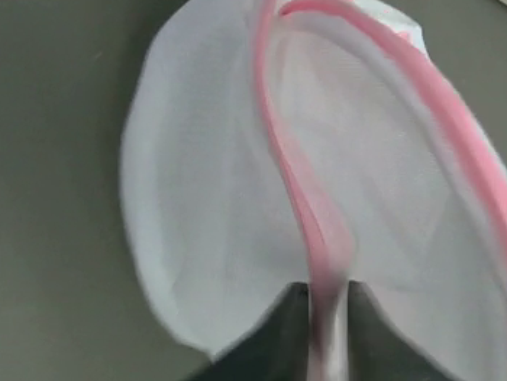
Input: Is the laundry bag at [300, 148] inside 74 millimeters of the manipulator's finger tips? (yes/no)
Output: Yes
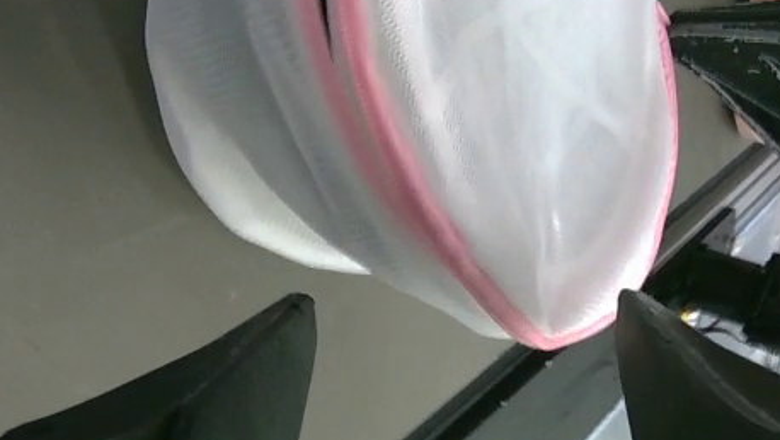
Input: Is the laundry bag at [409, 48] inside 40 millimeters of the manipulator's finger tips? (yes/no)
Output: No
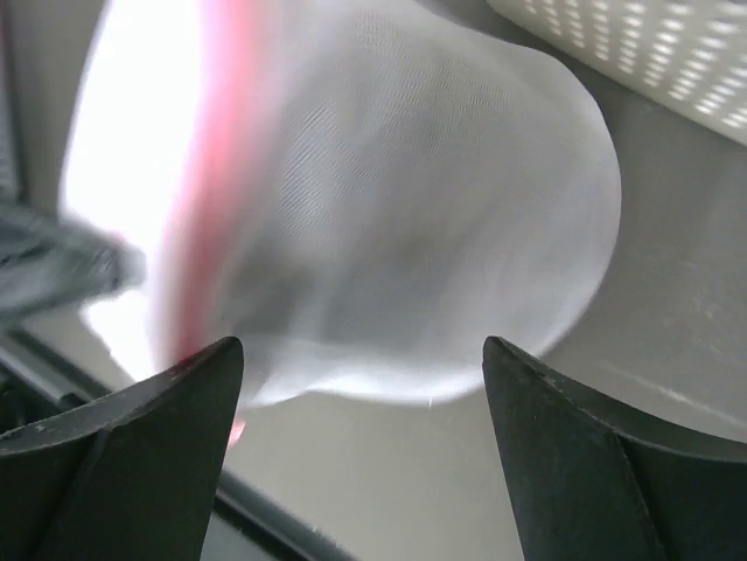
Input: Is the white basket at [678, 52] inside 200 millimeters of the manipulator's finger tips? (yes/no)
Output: Yes
